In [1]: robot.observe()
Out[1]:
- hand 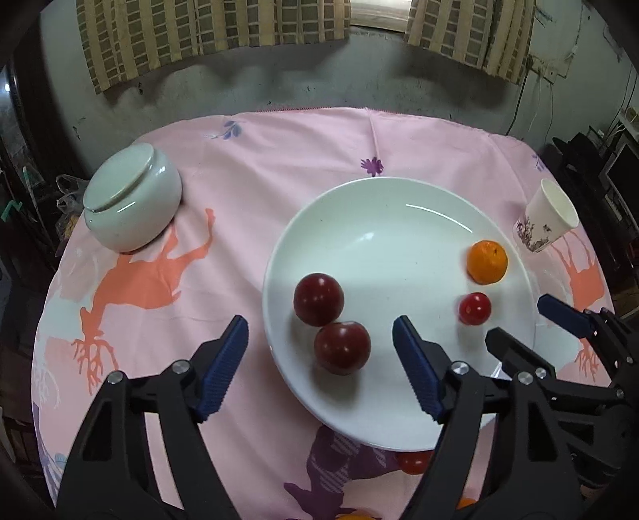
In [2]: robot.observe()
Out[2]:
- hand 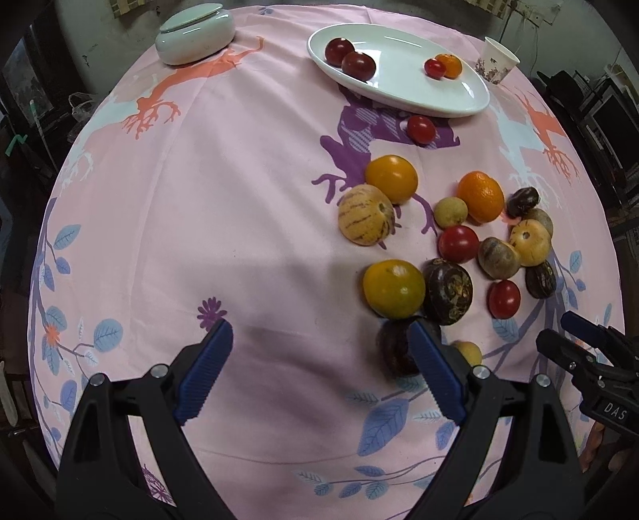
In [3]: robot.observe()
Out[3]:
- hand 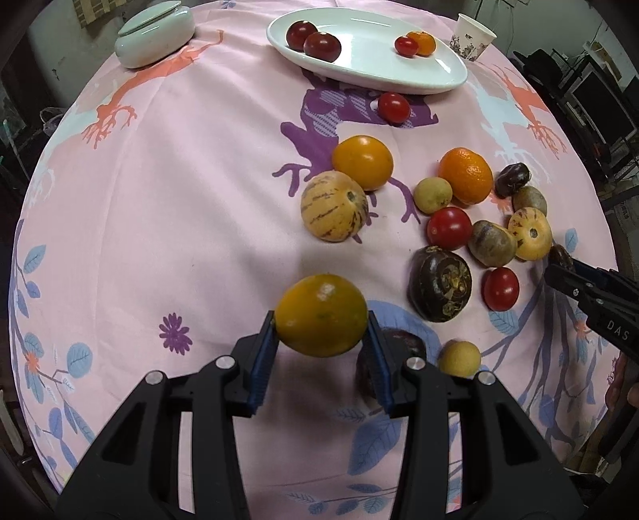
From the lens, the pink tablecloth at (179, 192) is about 16.0 cm away.
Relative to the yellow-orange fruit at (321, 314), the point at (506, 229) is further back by 4.7 cm.
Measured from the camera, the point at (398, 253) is 16.0 cm away.
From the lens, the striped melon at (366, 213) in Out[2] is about 15.2 cm away.
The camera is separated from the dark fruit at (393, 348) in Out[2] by 14.3 cm.
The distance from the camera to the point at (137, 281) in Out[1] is 21.3 cm.
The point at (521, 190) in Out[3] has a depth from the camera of 16.9 cm.
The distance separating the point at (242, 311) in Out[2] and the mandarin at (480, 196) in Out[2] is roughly 20.5 cm.
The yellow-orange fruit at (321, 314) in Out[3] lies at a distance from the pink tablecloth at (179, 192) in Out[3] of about 14.3 cm.
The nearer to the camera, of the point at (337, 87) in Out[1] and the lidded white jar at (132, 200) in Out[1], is the lidded white jar at (132, 200) in Out[1].
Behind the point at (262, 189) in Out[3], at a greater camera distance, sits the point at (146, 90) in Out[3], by 2.9 cm.
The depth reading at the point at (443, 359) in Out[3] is 13.2 cm.
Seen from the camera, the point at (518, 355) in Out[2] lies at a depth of 15.5 cm.
